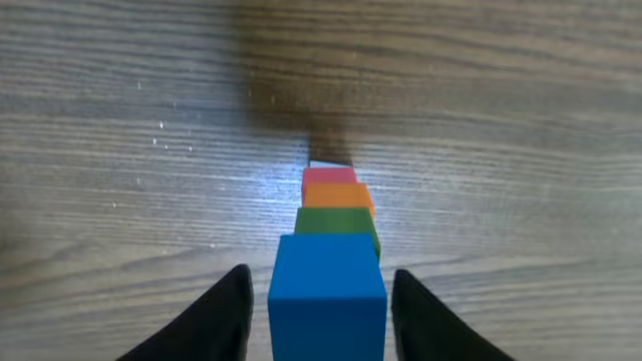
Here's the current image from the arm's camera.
(1) How far do I need to slide sideways to line up with the blue cube at column 328, row 300?
Solution: From here, 2 mm right.
